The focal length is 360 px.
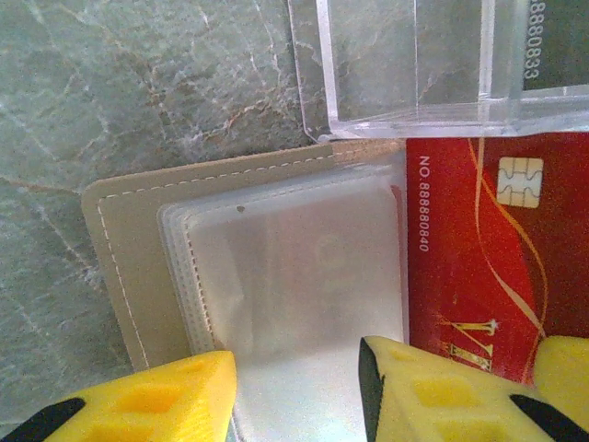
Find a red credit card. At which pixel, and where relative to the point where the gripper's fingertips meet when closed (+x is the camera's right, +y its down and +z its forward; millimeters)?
(479, 266), offset (46, -24, -3)

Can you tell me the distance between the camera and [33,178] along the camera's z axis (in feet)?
0.250

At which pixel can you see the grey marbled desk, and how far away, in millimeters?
[110,92], 77 millimeters

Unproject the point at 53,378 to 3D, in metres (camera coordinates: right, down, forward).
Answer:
(-0.059, 0.039, 0.089)

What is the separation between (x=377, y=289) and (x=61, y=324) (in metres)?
0.082

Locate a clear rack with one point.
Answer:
(405,65)

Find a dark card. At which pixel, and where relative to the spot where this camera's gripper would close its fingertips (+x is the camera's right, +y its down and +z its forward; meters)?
(558,41), offset (0.059, -0.075, -0.013)

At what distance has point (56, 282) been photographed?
0.083 meters

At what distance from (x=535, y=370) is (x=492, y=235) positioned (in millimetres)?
34

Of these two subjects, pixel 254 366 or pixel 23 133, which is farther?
pixel 254 366

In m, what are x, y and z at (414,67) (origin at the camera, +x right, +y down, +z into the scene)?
(0.035, -0.043, 0.100)

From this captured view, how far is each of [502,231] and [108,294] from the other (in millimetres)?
96

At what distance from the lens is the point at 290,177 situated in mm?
96

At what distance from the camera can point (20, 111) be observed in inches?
2.84

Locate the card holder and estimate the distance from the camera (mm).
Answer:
(125, 277), 88 mm

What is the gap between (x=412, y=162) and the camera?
0.095 m

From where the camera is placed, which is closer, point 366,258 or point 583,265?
point 583,265

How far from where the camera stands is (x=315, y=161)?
9.7cm

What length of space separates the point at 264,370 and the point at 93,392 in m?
0.044

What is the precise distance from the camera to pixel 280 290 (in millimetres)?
95

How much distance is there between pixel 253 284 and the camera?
0.093 meters
